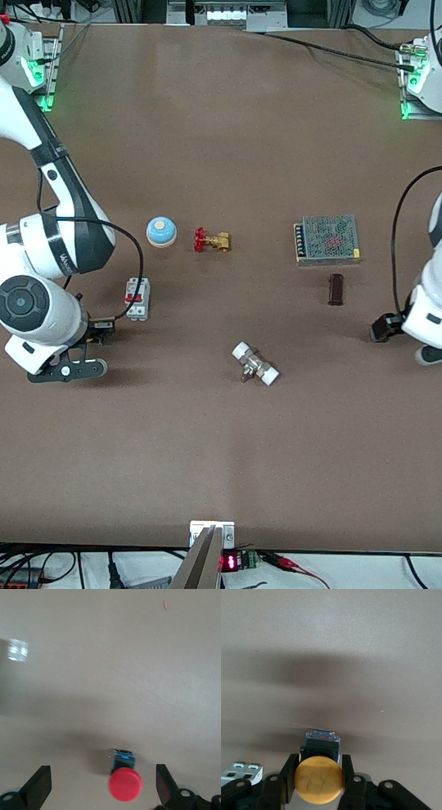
[request] Is the red button at pixel <126, 782> left or right of the robot hand? Answer in JSON.
[reply] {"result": "right"}
[request] Question for the scene: gripper goes 6 centimetres ahead in its facing direction — is the red button at pixel <126, 782> still beyond it? Answer in JSON.
[reply] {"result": false}
[request] From the wrist camera's point of view, how high or low is the red button at pixel <126, 782> relative to the gripper's aim (centimeters)? Answer in JSON. Positive means up.
[reply] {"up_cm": -3.6}
